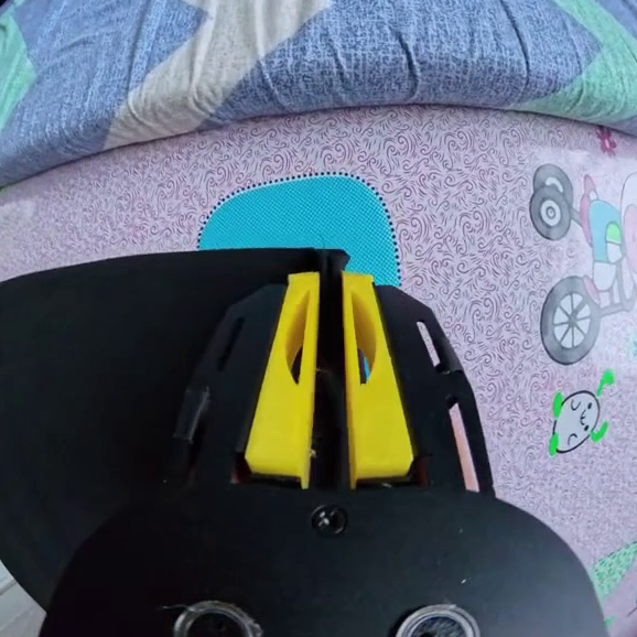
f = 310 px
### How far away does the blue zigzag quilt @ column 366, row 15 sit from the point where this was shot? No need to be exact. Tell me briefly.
The distance from the camera to the blue zigzag quilt @ column 366, row 15 is 13 cm.

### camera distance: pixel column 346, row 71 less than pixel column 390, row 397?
no

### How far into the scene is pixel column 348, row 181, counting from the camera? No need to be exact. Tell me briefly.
Pixel column 348, row 181 sits 17 cm from the camera.

